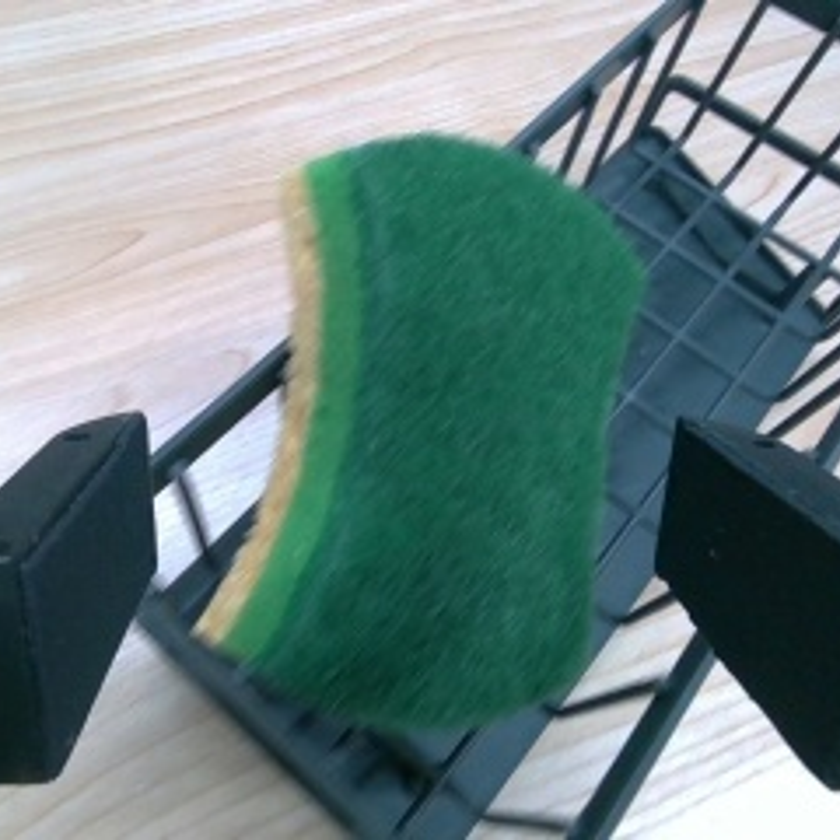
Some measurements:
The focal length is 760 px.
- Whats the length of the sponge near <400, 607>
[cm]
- That's around 9.6 centimeters.
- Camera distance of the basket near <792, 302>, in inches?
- Roughly 8.6 inches.
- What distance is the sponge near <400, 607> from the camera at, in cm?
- The camera is 12.1 centimeters from the sponge near <400, 607>.
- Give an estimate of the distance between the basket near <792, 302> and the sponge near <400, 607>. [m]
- 0.170 meters or so.
